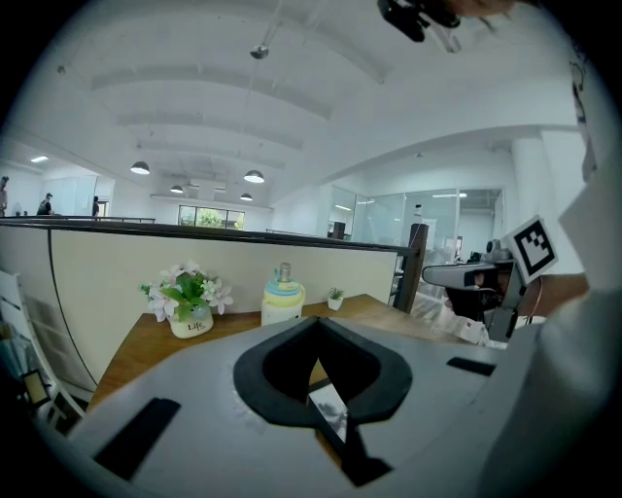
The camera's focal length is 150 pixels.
Q1. Checking: how far is the white flower pot located at (191, 325) from my camera right now, in m?
A1. 0.29 metres

Q2. Give the range difference of pixel (379, 184) relative to pixel (240, 133). (in m)
A2. 0.90 metres

Q3. How far back from the lens is pixel (374, 272), in m?
A3. 0.81 metres

Q4. Of the two, pixel (240, 331) and pixel (199, 168), which is closest to the camera?
A4. pixel (240, 331)

Q5. What's the distance from my viewpoint to pixel (306, 133), in m?
A5. 3.03 metres

Q6. How far into the scene is pixel (201, 183), counting from the camera, in m?
A6. 4.18 metres

Q7. dist pixel (199, 168) to pixel (240, 133), in m?
A7. 2.32 metres

